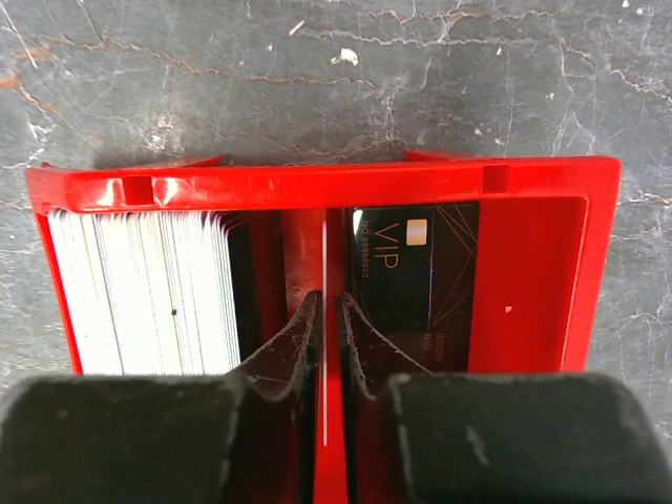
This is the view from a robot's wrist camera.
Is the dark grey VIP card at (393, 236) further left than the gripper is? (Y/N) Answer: N
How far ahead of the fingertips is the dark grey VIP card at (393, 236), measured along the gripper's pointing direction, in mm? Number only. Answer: 27
